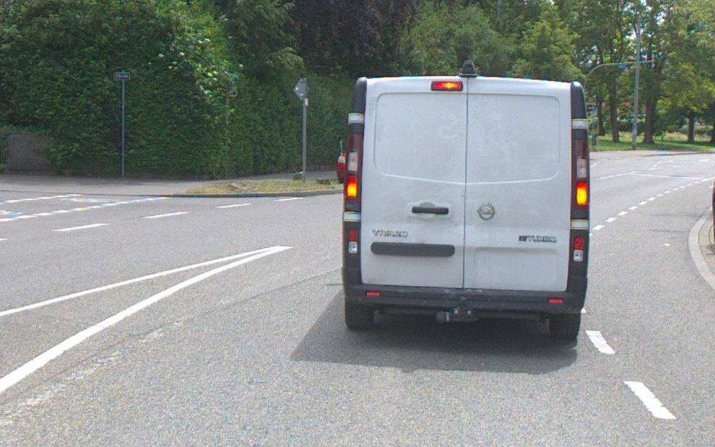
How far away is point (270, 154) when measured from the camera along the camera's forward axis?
1445 inches

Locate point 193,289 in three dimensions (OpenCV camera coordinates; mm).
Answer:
(-1556, 601, 11094)

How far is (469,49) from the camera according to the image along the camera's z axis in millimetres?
54121

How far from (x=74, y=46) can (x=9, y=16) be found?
1961mm

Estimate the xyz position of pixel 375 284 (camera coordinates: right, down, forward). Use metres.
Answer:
(0.12, 0.42, 8.42)

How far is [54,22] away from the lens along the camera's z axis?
1226 inches

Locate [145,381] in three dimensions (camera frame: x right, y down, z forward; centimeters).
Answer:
(-130, 92, 717)

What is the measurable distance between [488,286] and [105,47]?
25317mm

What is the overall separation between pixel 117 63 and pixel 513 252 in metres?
25.3

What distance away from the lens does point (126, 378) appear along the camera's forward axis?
284 inches

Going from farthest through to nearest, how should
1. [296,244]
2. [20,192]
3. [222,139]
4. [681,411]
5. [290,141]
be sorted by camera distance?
[290,141]
[222,139]
[20,192]
[296,244]
[681,411]

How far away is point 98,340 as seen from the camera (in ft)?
27.3

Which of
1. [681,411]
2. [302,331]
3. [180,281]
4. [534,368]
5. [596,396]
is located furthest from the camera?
[180,281]

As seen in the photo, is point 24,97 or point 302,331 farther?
point 24,97

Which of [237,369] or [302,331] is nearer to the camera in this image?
[237,369]

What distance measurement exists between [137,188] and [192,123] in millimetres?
4052

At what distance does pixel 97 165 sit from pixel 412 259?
24.8m

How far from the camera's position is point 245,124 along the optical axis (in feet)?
115

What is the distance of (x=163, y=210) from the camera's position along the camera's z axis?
23.2 m

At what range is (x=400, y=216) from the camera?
27.5 ft

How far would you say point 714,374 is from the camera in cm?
794

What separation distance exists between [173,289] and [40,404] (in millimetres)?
4534

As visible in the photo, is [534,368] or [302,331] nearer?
[534,368]
